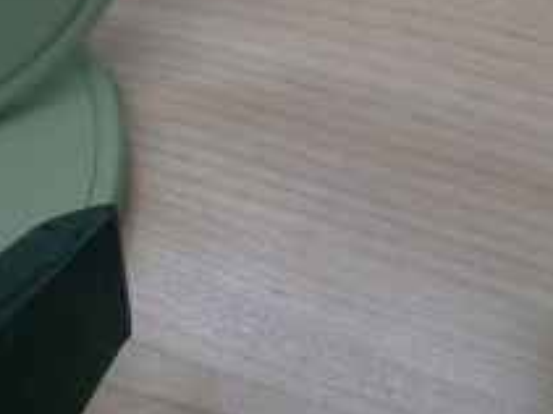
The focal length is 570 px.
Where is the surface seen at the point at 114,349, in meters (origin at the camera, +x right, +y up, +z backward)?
(-0.023, -0.021, -0.086)

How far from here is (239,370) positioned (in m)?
0.116

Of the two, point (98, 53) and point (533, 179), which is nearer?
point (533, 179)

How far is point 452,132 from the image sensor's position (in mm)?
138

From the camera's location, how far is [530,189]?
0.417 feet

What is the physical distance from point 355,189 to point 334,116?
0.023 metres

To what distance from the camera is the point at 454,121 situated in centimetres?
14.0

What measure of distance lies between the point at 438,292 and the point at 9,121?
111mm

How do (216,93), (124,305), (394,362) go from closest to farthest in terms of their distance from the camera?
(124,305) → (394,362) → (216,93)

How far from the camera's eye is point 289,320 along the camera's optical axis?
0.120 m

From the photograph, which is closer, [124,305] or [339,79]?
[124,305]

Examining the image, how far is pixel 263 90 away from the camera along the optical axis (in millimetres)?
152

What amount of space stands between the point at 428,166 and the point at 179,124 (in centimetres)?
6.4

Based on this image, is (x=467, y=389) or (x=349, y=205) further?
(x=349, y=205)

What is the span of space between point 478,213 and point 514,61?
49mm

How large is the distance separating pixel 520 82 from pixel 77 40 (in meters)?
0.113

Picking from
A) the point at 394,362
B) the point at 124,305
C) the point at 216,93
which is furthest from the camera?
the point at 216,93

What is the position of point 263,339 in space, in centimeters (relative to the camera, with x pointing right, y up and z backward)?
(-0.2, -2.7, -11.9)

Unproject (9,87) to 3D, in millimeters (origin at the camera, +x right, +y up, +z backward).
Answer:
(-65, 29, -145)

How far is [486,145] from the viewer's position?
135 mm

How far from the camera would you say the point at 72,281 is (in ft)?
0.242

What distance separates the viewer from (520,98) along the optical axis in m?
0.141

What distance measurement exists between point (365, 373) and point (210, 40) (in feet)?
0.336
